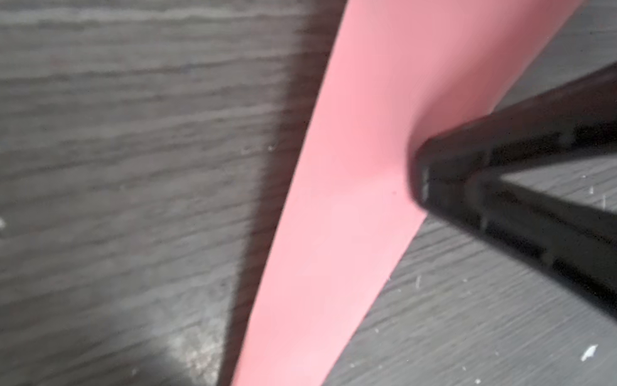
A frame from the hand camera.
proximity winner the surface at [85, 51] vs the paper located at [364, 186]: the surface at [85, 51]
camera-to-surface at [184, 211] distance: 8 cm
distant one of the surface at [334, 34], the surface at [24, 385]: the surface at [334, 34]
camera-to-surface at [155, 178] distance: 7 cm
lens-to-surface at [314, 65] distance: 9 cm
